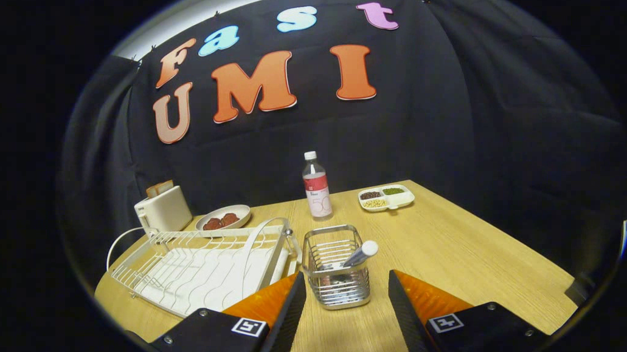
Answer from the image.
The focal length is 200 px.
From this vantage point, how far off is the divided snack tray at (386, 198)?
about 49.5 cm
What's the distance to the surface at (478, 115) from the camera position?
about 60.6 cm
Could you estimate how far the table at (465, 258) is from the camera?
about 21.4 cm
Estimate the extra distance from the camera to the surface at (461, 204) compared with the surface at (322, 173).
about 26.7 cm
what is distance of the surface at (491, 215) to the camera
about 62.7 cm
